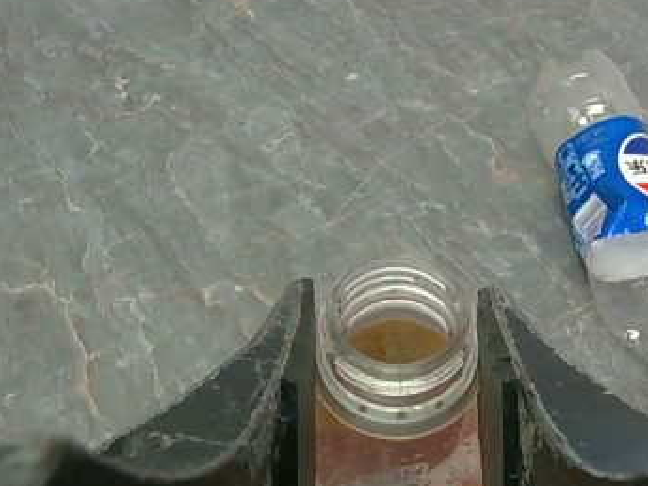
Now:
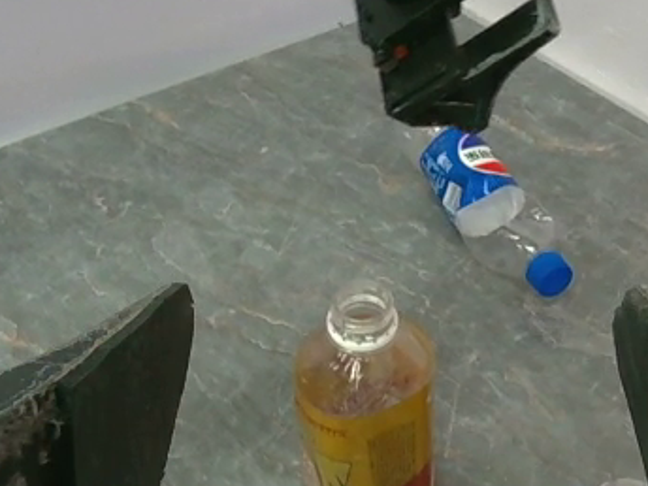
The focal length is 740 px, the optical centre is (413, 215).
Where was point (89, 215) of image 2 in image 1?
[100, 99]
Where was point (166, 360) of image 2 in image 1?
on the gripper
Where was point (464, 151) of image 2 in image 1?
[626, 157]
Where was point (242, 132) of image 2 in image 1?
[331, 47]
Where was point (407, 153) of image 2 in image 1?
[539, 135]
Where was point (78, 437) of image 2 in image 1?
on the gripper
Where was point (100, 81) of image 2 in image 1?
out of view
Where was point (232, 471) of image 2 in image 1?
out of view
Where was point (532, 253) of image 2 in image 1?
out of view
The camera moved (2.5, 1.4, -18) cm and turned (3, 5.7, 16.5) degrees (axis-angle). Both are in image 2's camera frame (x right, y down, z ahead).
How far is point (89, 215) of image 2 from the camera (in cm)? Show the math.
In image 1: (100, 99)
Lens distortion: small
Corrected for the turn = (100, 99) rotated by (-3, -5.7, -16.5) degrees = (-4, 242)
Disparity in x = -4 − 89 = -93 px
Pixels from centre = -4 − 413 = -417 px
Depth = (focal length × move right − pixels from centre × move ahead) / disparity = (740 × 2.5 − (-417) × (-18)) / (-93) = (1850 − 7506) / (-93) = -5656 / (-93) = 60.8 cm
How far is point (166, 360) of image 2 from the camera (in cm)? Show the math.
In image 1: it moves with the camera, so can't triangulate
Depth by eye ≈ 13.3 cm
